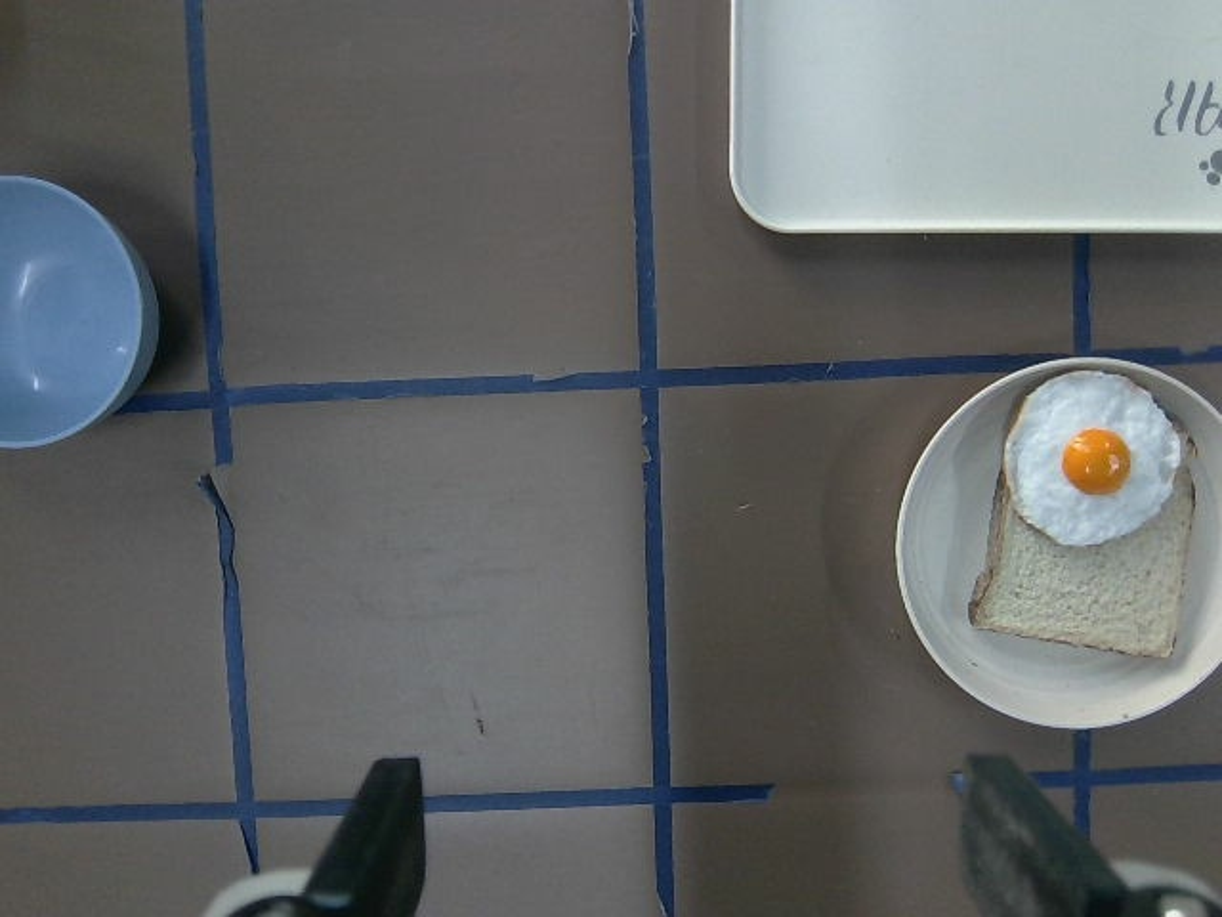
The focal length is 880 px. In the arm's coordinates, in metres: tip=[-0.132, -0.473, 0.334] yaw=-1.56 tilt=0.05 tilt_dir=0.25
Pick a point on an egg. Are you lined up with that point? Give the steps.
Egg: at (1093, 447)
Going straight down, the gripper lands at: (645, 527)
Offset right in the image: about 0.232 m
Offset up in the image: about 0.043 m
Image right, in the arm's axes = (cos(yaw), sin(yaw)) = (cos(-1.56), sin(-1.56)) = (0.011, -1.000)
Image up, in the arm's axes = (-sin(yaw), cos(yaw)) = (1.000, 0.011)
Move = offset right * image right + offset up * image up = 0.232 * (0.011, -1.000) + 0.043 * (1.000, 0.011) = (0.046, -0.232) m
Goal = tip + move = (-0.132, -0.473) + (0.046, -0.232) = (-0.086, -0.705) m
Distance to move = sqrt(0.046^2 + (-0.232)^2) = 0.237 m
Lined up (within 0.02 m)? 0.237 >= 0.02, so no
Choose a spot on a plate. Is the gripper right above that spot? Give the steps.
Plate: at (1041, 682)
Going straight down, the gripper lands at: (645, 527)
Offset right in the image: about 0.219 m
Offset up in the image: about -0.089 m
Image right, in the arm's axes = (cos(yaw), sin(yaw)) = (cos(-1.56), sin(-1.56)) = (0.011, -1.000)
Image up, in the arm's axes = (-sin(yaw), cos(yaw)) = (1.000, 0.011)
Move = offset right * image right + offset up * image up = 0.219 * (0.011, -1.000) + (-0.089) * (1.000, 0.011) = (-0.087, -0.220) m
Goal = tip + move = (-0.132, -0.473) + (-0.087, -0.220) = (-0.219, -0.693) m
Distance to move = sqrt((-0.087)^2 + (-0.220)^2) = 0.237 m
Lined up (within 0.02 m)? 0.237 >= 0.02, so no
